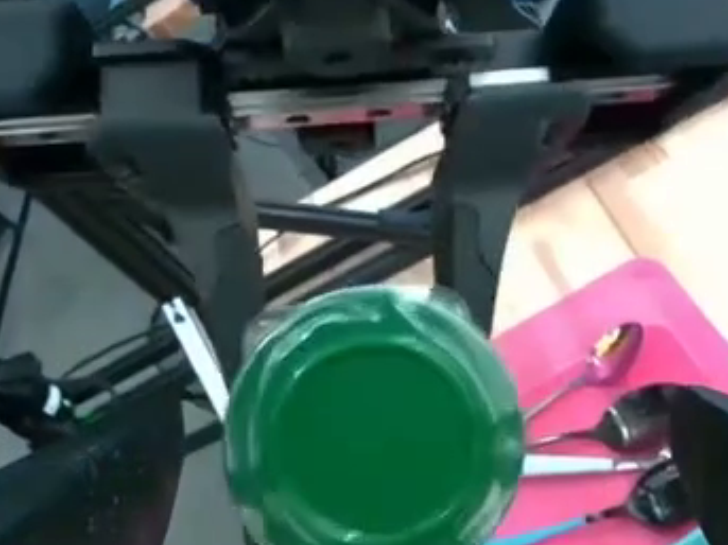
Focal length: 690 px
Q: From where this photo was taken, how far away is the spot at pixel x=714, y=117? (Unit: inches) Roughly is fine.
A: Approximately 24 inches
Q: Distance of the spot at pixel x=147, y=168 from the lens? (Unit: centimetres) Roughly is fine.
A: Approximately 15 centimetres
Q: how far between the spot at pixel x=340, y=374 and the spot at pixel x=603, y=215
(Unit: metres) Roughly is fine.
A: Approximately 0.55 metres
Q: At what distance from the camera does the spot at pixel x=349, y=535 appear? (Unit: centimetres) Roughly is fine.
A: Approximately 10 centimetres
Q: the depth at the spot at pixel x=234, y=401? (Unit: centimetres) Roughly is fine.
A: Approximately 10 centimetres
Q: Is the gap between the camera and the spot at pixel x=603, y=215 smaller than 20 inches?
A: Nope
